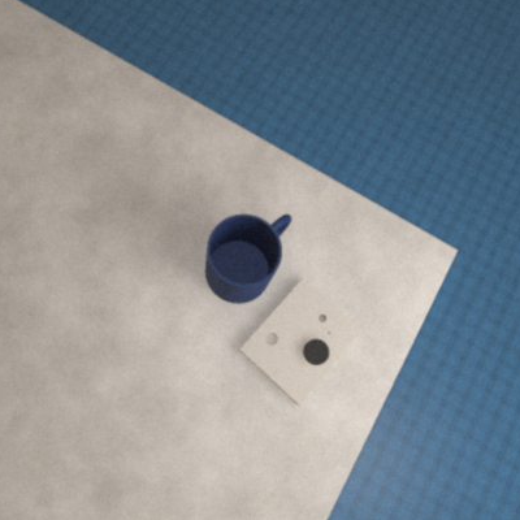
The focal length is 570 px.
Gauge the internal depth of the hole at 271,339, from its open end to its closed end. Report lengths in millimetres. 5
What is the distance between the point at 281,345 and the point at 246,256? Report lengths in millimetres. 114
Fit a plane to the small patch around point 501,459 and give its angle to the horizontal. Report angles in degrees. 0
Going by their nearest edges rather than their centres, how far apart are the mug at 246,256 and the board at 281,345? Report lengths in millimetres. 24
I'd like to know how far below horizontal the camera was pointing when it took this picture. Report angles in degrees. 74
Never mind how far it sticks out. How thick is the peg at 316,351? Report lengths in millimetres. 30
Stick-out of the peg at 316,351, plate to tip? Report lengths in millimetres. 6
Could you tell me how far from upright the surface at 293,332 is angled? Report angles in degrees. 90
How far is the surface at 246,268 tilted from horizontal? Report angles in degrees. 0
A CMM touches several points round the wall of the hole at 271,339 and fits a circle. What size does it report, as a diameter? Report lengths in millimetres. 15
